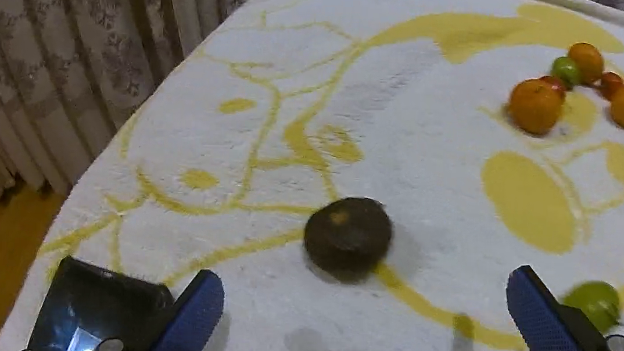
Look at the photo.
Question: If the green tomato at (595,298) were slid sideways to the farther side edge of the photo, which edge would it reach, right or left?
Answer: left

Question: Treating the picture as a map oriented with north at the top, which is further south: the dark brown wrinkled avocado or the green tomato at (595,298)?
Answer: the green tomato

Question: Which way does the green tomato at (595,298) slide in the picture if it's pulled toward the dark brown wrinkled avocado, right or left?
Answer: left

